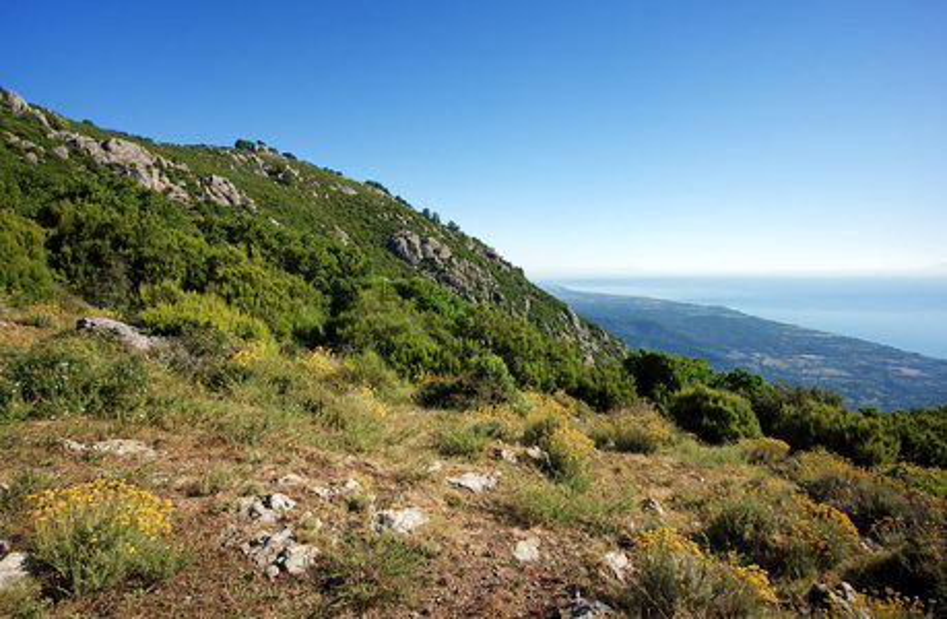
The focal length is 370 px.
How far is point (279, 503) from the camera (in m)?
3.498
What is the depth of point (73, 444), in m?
3.745
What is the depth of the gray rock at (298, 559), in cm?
290.5
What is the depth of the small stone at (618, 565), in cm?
339.5
